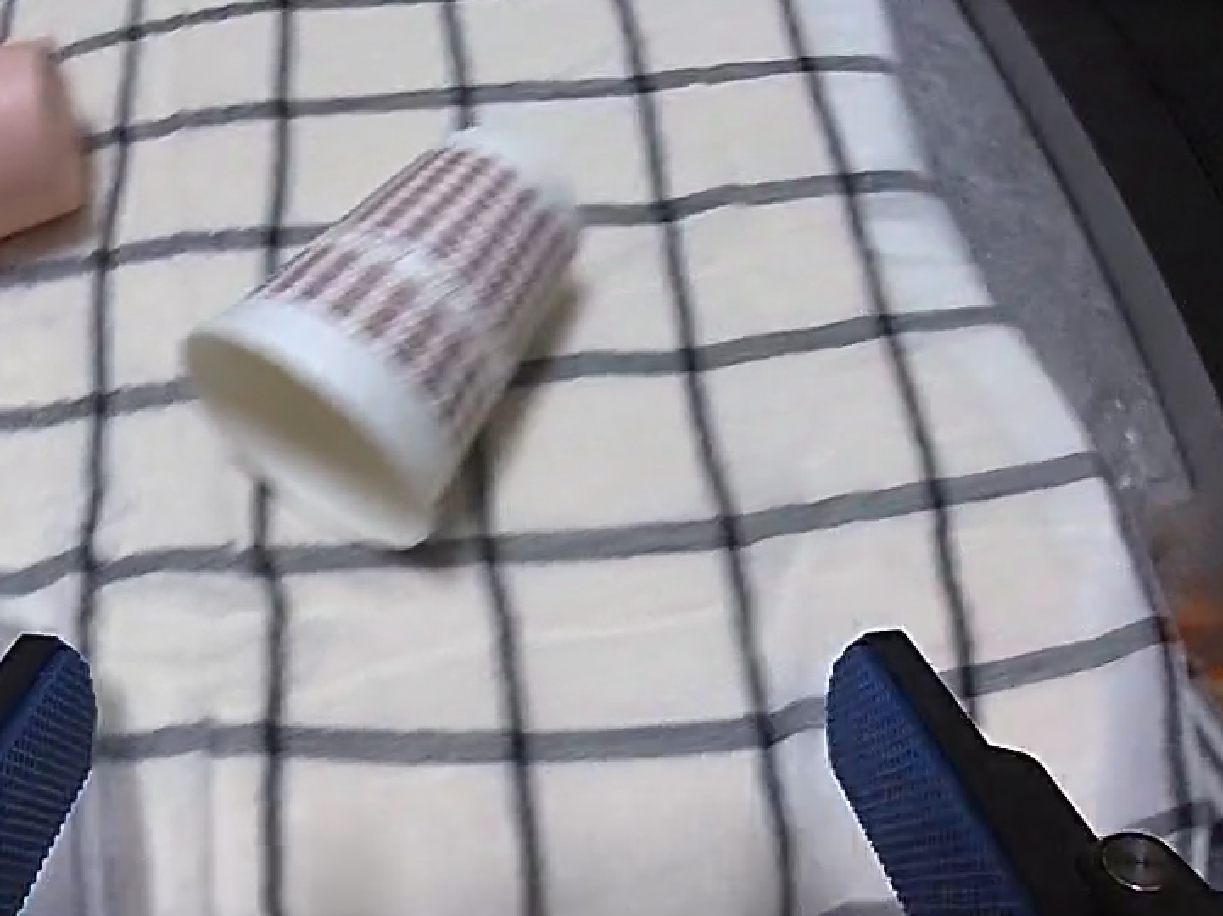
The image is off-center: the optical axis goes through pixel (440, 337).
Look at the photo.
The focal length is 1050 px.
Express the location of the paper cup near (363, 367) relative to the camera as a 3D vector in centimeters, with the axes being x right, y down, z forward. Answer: (-2.0, 0.0, 21.6)
